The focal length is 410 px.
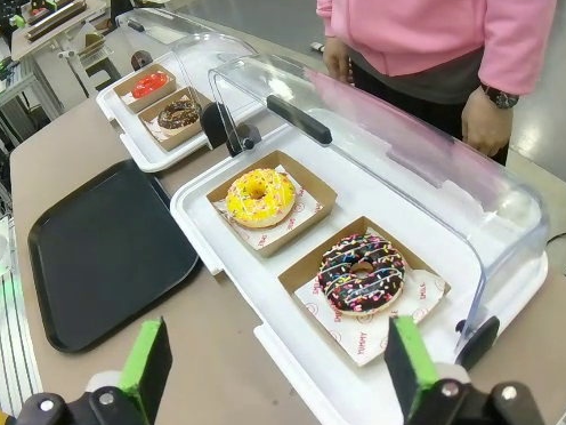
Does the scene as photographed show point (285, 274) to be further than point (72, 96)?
No

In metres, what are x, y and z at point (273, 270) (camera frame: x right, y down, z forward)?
(-0.012, 0.070, 0.499)

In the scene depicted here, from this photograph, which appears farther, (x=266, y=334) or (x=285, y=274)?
(x=285, y=274)

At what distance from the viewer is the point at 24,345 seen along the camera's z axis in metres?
0.681

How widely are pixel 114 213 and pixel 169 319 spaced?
256 mm

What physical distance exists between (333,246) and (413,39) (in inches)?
13.13

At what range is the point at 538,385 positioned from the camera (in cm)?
32.9

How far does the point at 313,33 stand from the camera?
2.601 meters

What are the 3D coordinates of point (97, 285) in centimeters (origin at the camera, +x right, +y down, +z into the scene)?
(-27.2, 10.9, 55.8)

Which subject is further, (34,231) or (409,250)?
(34,231)

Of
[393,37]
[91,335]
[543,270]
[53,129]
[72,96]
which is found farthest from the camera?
[72,96]

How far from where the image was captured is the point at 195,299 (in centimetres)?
50.2

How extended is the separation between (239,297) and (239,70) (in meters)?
0.281

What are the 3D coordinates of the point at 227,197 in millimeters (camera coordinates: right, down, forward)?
(-76, -21, 563)

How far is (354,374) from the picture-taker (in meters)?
0.389

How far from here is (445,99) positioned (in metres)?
0.653

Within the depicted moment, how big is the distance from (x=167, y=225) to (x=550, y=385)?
546mm

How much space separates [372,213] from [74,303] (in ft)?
1.453

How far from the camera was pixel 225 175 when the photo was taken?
2.034ft

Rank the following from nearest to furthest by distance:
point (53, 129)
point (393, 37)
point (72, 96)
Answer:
point (393, 37) < point (53, 129) < point (72, 96)

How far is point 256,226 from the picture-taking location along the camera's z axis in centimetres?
53.3

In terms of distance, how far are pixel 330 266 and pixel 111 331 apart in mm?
297

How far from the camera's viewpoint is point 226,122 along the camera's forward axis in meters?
0.606
